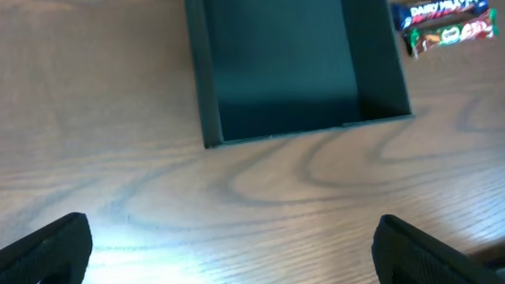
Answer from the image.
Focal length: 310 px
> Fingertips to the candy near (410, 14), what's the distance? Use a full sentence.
The candy near (410, 14) lies roughly 0.404 m from the fingertips.
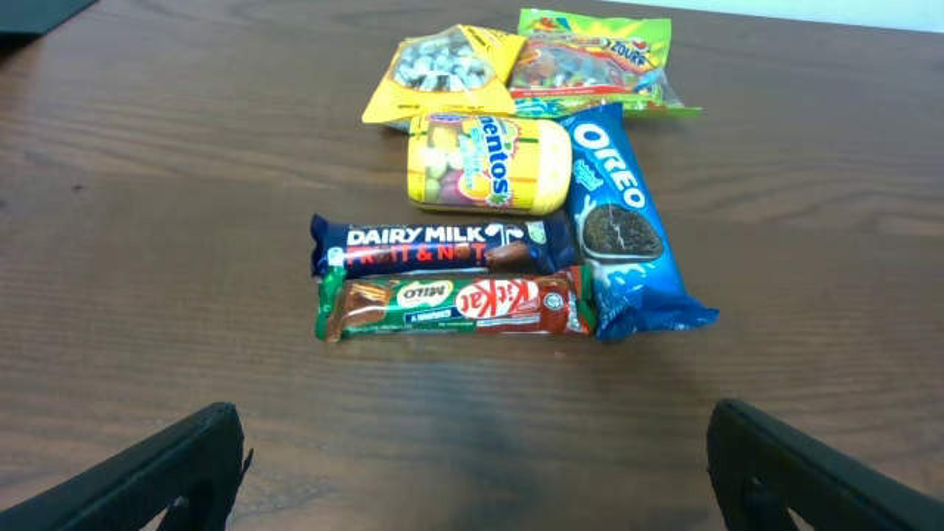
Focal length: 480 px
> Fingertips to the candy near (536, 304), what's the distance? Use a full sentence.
The candy near (536, 304) lies roughly 0.142 m from the fingertips.
